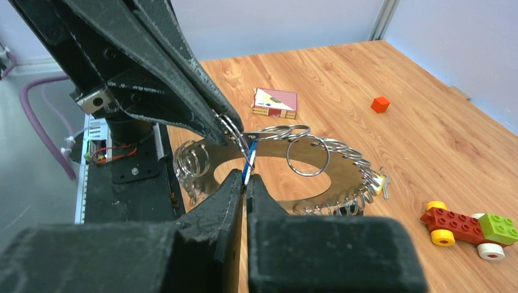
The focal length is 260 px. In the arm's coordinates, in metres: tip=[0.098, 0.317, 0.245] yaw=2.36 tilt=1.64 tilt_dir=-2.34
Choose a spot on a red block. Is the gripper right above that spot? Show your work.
Red block: pixel (441, 219)
Spot straight below the gripper: (245, 176)
Offset right in the image ~ 0.287 m
Offset up in the image ~ 0.094 m, ignoring height (the point only appears below the landing spot because of the viewpoint)
Image right, in the arm's axes = (cos(yaw), sin(yaw)) = (cos(2.36), sin(2.36)) = (-0.710, 0.704)
Image up, in the arm's axes = (-sin(yaw), cos(yaw)) = (-0.704, -0.710)
Move = offset right * image right + offset up * image up = 0.287 * (-0.710, 0.704) + 0.094 * (-0.704, -0.710) = (-0.270, 0.135) m
New position = tip + move = (0.098, 0.317) + (-0.270, 0.135) = (-0.172, 0.452) m
Length of the move = sqrt((-0.270)**2 + 0.135**2) = 0.302 m
Lined up (within 0.02 m)? 0.302 >= 0.02, so no
